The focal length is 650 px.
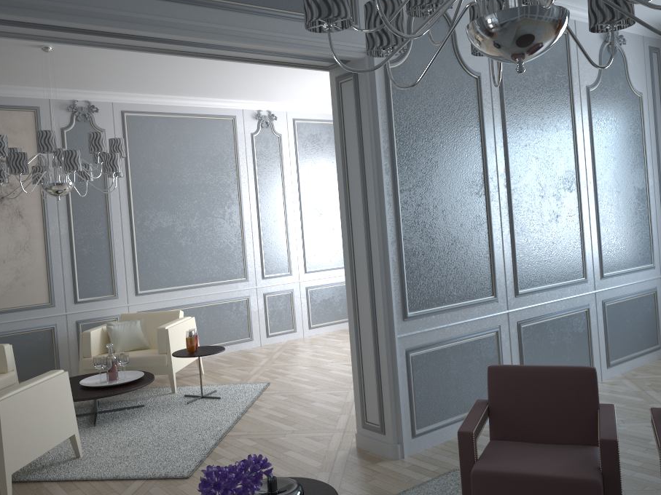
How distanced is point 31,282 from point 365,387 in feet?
11.9

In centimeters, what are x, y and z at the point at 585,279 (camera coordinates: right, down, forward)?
(183, 23, 468)

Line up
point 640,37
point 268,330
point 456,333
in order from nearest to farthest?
point 456,333 → point 640,37 → point 268,330

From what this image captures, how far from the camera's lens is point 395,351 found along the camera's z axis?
355 cm

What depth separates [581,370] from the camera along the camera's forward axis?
273cm

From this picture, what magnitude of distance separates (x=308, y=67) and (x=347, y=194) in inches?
29.1

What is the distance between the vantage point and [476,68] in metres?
4.02

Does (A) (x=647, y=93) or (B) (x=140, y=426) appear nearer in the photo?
(B) (x=140, y=426)

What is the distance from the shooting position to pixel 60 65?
5.14 metres

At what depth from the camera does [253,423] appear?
441cm

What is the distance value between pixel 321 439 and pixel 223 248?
3.41 metres

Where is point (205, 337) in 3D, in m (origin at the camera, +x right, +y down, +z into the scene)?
(-1.33, 0.95, 6.85)

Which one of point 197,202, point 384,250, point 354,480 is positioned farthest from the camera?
point 197,202

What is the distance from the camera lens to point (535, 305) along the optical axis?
4.32 m

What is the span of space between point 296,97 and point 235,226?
1594 millimetres

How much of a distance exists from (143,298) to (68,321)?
0.74 m

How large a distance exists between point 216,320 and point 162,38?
447 cm

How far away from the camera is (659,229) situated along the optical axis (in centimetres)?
539

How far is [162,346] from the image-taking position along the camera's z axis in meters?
5.37

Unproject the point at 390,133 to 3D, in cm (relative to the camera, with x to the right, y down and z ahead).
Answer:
(33, -63, 356)

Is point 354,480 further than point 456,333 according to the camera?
No

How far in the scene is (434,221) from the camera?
3.76 meters

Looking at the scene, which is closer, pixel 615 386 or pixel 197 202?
pixel 615 386
